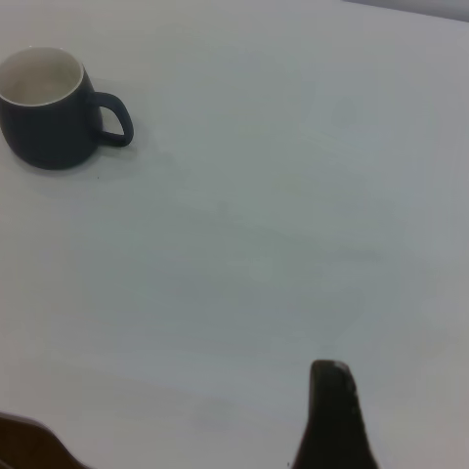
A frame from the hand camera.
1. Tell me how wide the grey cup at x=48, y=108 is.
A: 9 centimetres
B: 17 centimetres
A: 9 centimetres
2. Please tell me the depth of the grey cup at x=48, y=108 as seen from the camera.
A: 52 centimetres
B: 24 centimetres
A: 52 centimetres
